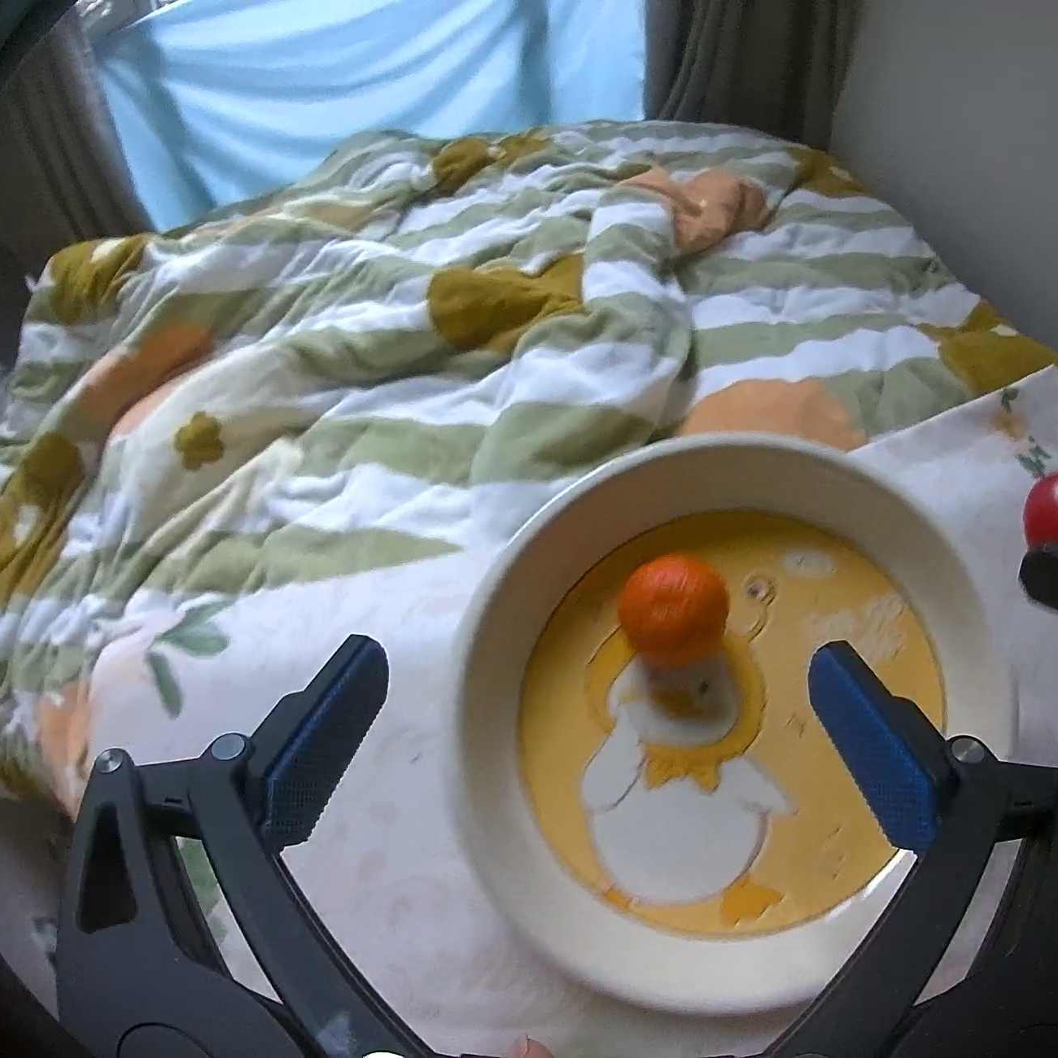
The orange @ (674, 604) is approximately 3.4 cm in width.
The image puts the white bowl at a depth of 16.1 cm.
